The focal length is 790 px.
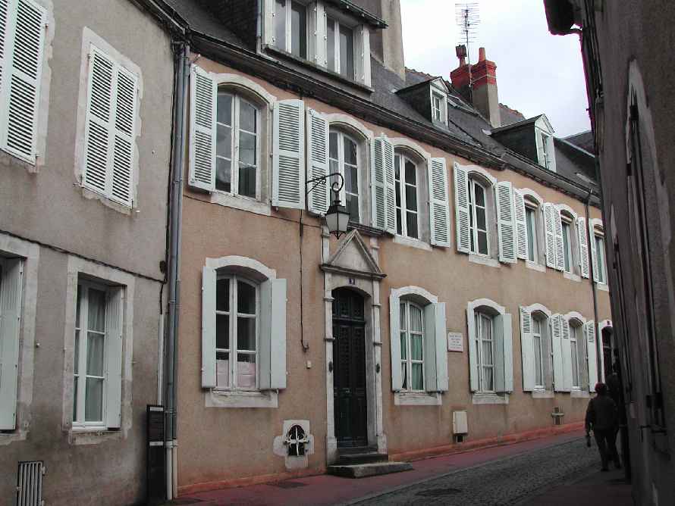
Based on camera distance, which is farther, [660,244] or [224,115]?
[224,115]

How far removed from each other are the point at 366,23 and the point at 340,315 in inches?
221

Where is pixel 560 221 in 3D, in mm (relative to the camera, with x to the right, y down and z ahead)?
(5718, -806, 20219)

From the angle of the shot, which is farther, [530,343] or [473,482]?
[530,343]

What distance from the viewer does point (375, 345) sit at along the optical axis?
13516 mm

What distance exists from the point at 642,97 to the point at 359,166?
10736mm

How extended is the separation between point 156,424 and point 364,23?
869cm

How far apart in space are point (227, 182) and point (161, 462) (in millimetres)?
4210

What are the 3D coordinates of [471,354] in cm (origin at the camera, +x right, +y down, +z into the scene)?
(266, 202, 1567)

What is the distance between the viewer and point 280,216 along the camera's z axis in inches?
479

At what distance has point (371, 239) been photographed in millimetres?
13859

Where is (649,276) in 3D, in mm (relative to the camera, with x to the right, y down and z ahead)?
(1664, 127, 4211)

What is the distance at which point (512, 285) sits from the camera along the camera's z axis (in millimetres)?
17547

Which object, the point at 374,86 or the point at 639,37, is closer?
the point at 639,37

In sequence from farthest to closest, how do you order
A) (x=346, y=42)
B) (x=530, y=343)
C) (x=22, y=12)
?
(x=530, y=343)
(x=346, y=42)
(x=22, y=12)

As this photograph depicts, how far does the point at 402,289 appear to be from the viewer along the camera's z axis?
14.3 meters

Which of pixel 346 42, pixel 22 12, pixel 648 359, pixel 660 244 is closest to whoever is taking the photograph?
pixel 660 244

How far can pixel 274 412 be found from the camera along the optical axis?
11.5 meters

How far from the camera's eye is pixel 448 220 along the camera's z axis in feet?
51.5

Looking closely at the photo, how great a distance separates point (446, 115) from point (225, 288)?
795 cm

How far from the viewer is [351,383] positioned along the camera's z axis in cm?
1314

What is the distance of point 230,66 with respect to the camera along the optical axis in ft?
38.8

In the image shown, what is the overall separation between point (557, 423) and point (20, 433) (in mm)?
14054
